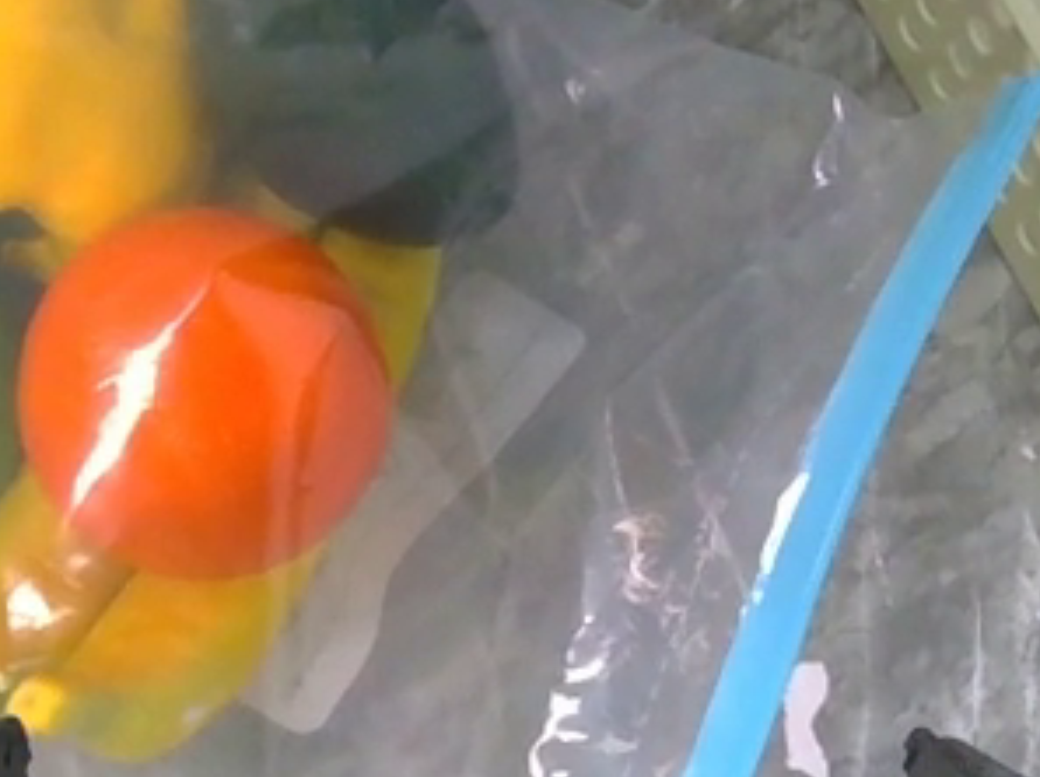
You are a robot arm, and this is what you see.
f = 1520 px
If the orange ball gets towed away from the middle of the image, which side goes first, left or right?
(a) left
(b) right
(a) left

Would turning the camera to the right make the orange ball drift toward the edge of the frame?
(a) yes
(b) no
(a) yes

